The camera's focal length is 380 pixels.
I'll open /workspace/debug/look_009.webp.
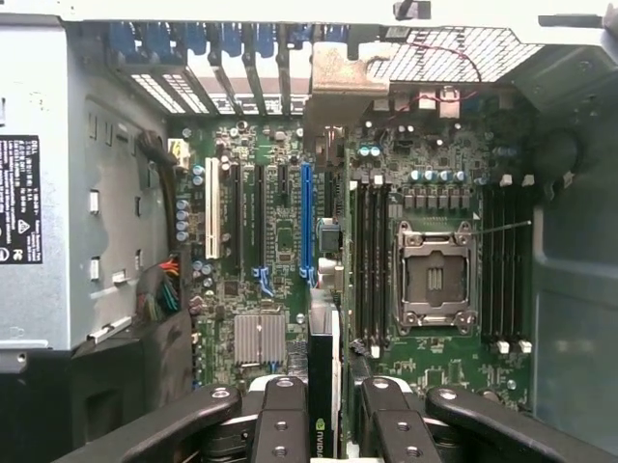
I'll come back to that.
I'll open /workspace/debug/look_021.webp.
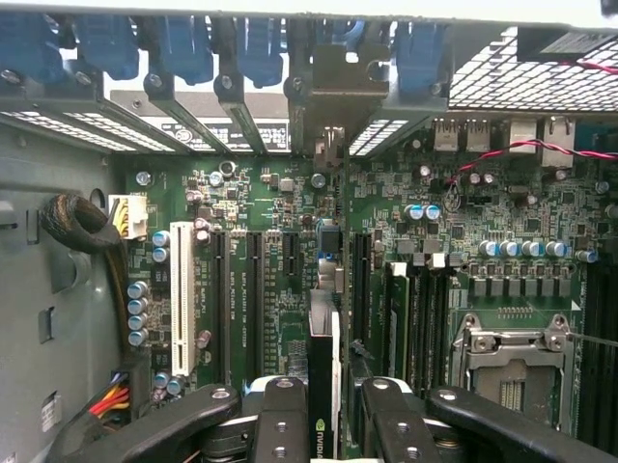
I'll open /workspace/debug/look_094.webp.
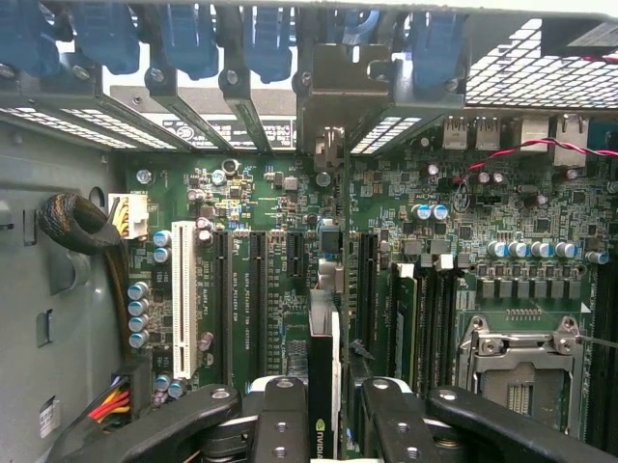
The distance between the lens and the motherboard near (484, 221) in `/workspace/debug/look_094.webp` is 22 cm.
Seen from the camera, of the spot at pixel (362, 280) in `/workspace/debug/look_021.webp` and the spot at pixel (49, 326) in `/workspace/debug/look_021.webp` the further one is the spot at pixel (362, 280) in `/workspace/debug/look_021.webp`.
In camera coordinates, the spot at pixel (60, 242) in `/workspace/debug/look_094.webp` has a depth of 15 cm.
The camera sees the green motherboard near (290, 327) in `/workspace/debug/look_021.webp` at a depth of 23 cm.
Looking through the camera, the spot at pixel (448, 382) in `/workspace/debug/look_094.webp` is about 22 cm away.
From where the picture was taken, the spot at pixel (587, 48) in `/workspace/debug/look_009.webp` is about 22 cm away.
